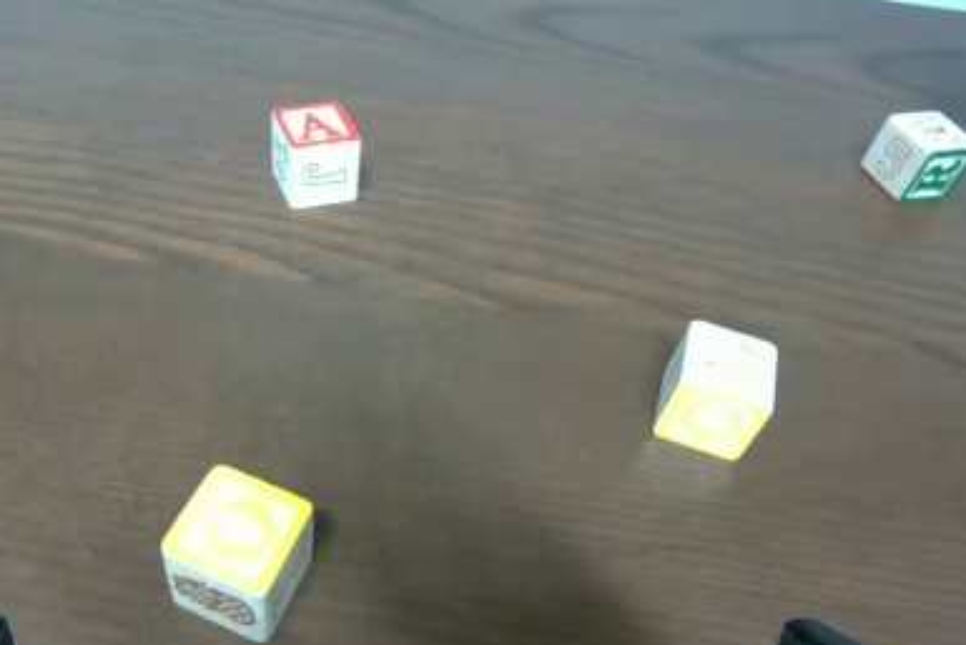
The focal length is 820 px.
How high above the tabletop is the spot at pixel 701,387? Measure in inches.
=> roughly 1.1 in
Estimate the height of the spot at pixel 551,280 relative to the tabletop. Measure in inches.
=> roughly 0.0 in
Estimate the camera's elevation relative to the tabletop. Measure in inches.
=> roughly 8.5 in
